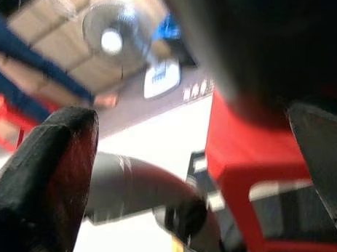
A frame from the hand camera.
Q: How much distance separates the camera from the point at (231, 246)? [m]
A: 0.819
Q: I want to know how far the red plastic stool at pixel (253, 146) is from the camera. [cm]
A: 44.4
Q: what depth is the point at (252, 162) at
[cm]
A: 43.7
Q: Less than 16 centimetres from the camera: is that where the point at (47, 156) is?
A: Yep
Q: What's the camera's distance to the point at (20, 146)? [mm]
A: 68
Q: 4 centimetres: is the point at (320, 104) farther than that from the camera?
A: Yep
